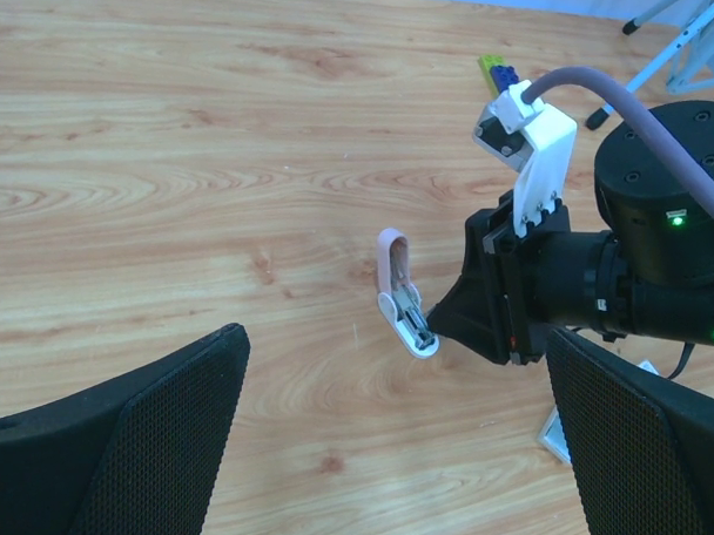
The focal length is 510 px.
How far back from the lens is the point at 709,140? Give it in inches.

7.2 in

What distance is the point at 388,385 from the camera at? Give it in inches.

16.0 in

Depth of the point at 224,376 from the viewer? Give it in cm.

13.3 cm

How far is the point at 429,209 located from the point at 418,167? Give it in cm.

5.7 cm

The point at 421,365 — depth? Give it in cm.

42.1 cm

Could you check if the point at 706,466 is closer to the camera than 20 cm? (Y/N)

Y

